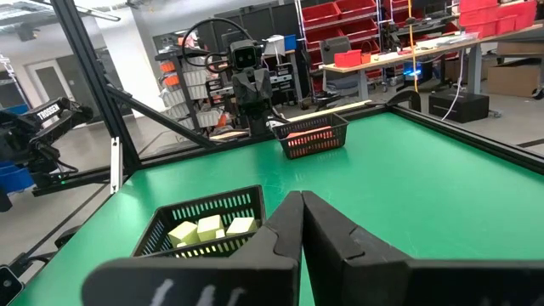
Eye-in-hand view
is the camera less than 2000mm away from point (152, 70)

no

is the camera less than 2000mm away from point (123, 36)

no

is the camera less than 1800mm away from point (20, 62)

no

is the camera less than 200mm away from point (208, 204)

no

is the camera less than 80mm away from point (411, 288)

yes

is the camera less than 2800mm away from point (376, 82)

no

